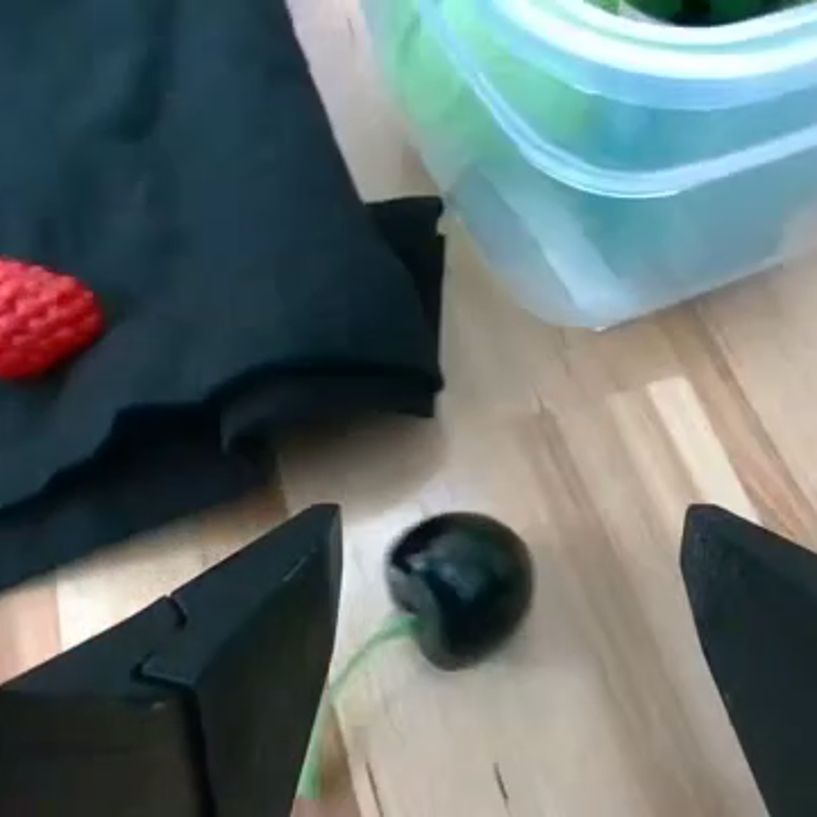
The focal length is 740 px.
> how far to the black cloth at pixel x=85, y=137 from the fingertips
14.3cm
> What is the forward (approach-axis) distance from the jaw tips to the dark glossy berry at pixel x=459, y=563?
1.3cm
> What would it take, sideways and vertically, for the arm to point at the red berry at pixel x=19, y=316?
9.3cm left and 2.6cm up
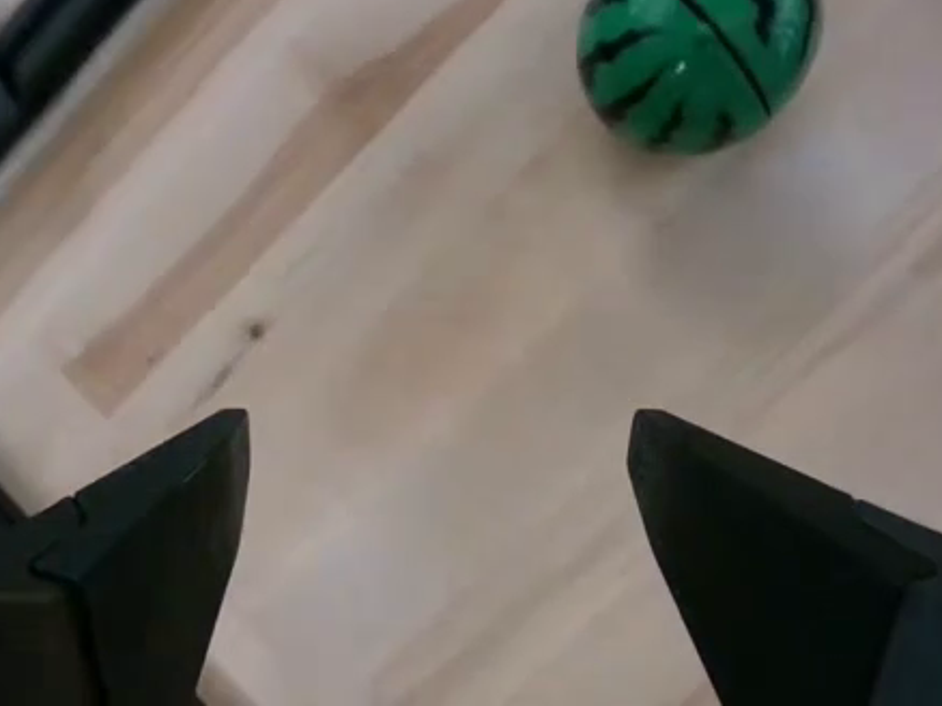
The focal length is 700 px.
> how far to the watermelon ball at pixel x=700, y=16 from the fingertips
12.8cm
